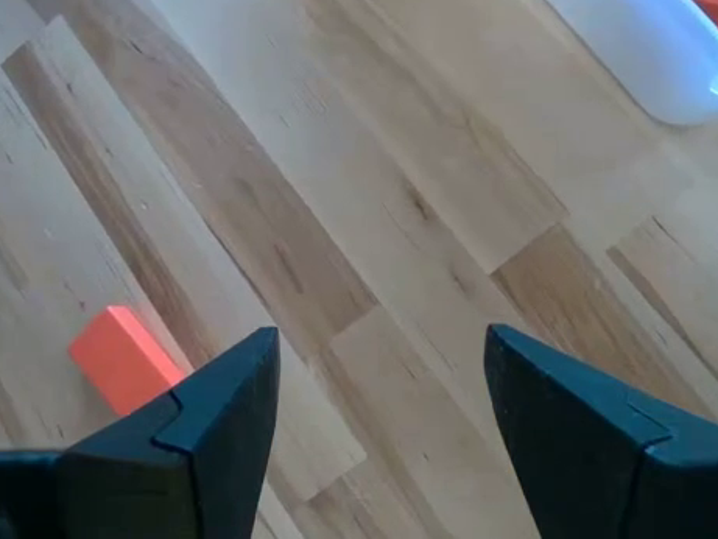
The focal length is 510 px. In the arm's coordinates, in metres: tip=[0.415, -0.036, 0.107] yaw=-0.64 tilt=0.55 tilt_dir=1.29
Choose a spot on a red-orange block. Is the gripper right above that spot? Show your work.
Red-orange block: at (125, 357)
Going straight down, the gripper lands at: (421, 341)
Error right in the picture: about -0.130 m
Error up in the picture: about -0.007 m
Picture right, in the arm's axes = (cos(yaw), sin(yaw)) = (cos(-0.64), sin(-0.64)) = (0.802, -0.597)
Picture up, in the arm's axes = (-sin(yaw), cos(yaw)) = (0.597, 0.802)
Move = error right * picture right + error up * picture up = -0.130 * (0.802, -0.597) + (-0.007) * (0.597, 0.802) = (-0.108, 0.072) m
New position = tip + move = (0.415, -0.036) + (-0.108, 0.072) = (0.307, 0.036) m
Distance to move = sqrt((-0.108)^2 + 0.072^2) = 0.130 m
Lined up (within 0.02 m)? 0.130 >= 0.02, so no
